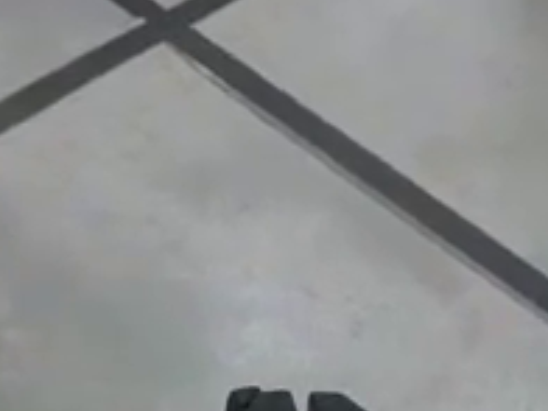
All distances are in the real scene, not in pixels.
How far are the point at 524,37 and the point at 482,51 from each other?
0.124 m

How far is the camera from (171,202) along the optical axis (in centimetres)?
169.6

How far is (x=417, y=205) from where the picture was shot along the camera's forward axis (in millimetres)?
1776

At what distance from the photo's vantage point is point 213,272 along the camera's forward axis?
160.5cm

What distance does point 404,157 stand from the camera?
1858 millimetres

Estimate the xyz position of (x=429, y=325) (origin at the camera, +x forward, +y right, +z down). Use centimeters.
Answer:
(159.1, 26.9, 21.1)

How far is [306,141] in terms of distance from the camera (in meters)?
1.850

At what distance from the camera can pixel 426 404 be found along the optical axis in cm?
148.6

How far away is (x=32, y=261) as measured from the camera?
1564mm

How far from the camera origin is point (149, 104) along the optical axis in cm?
185.8

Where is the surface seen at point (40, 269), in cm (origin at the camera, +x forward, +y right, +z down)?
(155.7, -40.5, 11.2)

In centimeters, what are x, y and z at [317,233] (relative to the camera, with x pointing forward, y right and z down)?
(169.8, 7.8, 5.4)

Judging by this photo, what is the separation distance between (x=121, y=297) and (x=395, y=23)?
3.248ft

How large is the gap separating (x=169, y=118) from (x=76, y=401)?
65.8 centimetres

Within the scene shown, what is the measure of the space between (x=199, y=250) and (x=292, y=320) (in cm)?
21.4

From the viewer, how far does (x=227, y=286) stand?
1.587 meters
